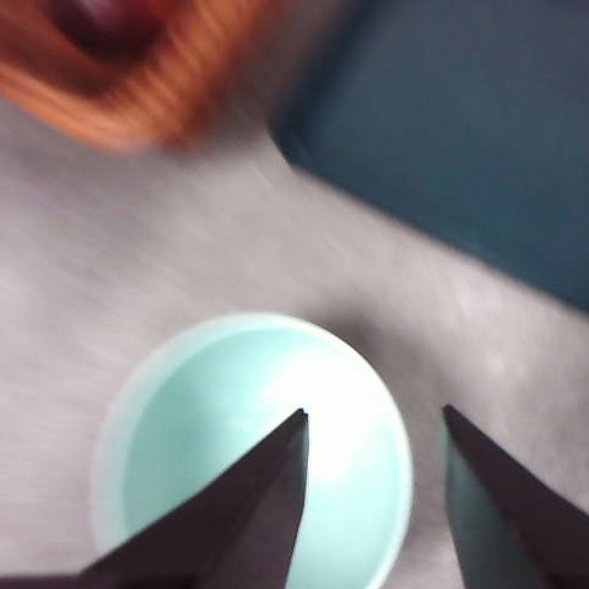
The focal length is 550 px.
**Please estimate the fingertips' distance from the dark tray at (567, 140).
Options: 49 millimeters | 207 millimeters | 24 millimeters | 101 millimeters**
207 millimeters

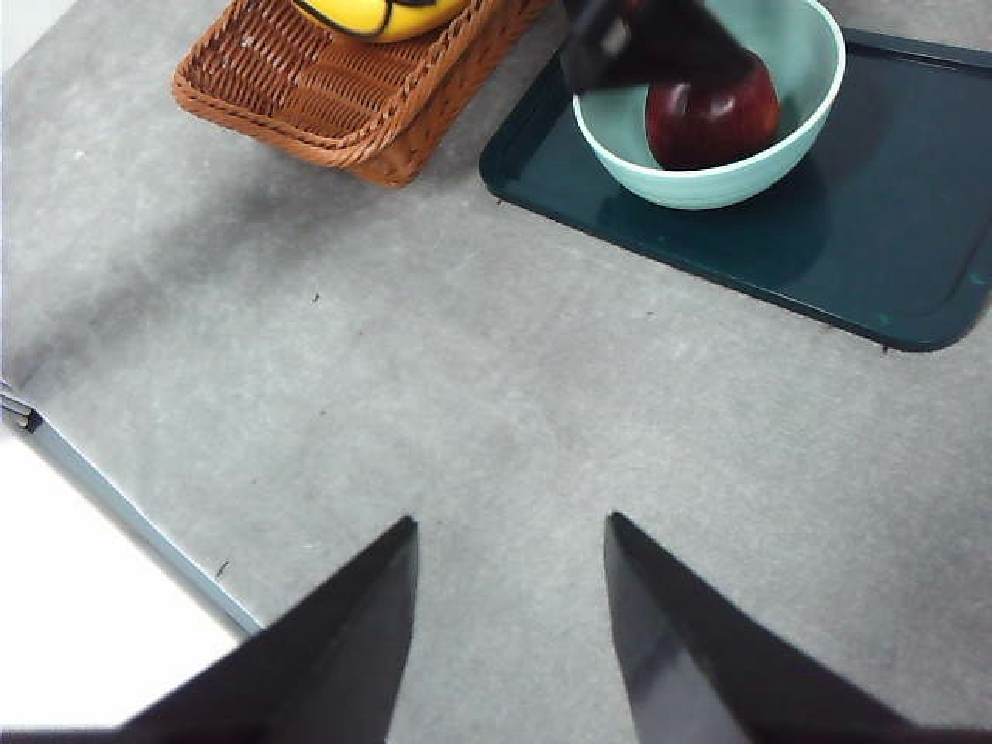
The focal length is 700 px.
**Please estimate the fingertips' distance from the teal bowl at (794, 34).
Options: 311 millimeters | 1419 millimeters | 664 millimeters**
311 millimeters

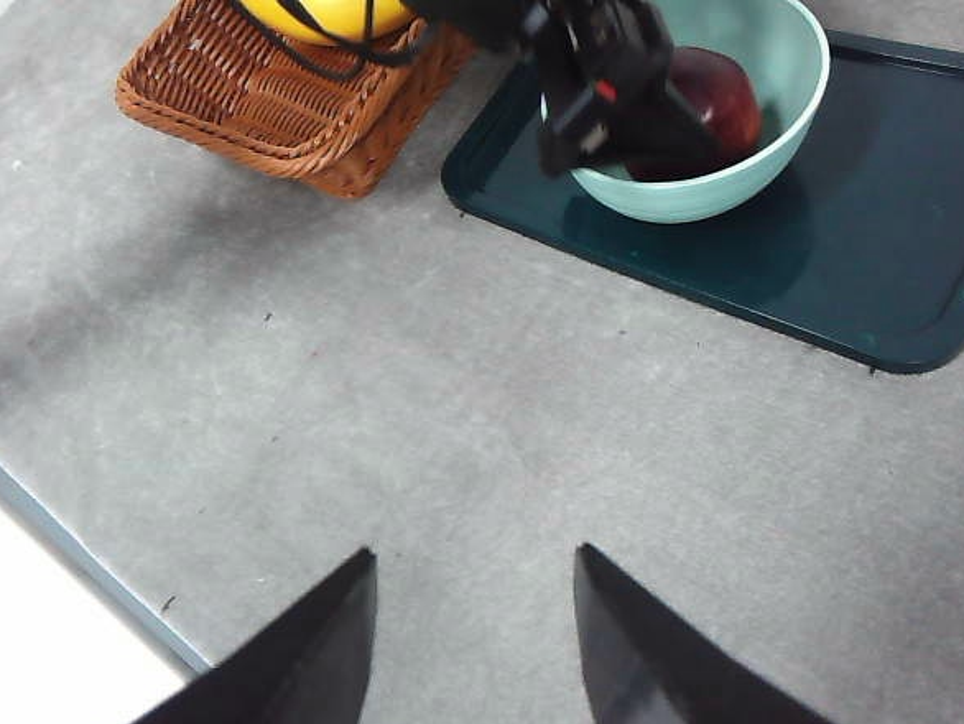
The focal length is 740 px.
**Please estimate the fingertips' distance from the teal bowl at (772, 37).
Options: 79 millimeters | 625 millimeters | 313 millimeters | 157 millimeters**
313 millimeters

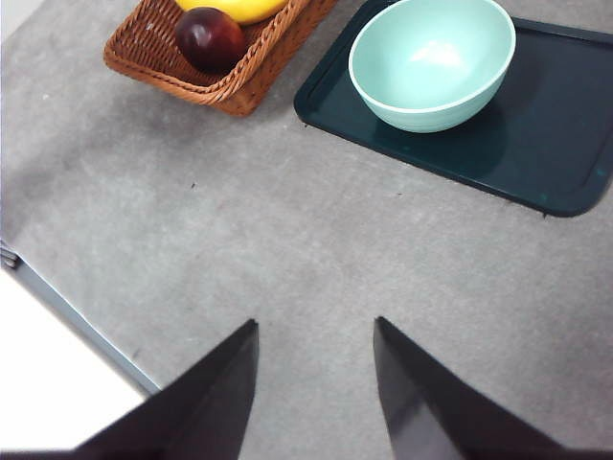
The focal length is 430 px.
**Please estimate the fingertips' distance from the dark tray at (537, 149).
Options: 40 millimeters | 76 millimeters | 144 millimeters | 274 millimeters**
274 millimeters

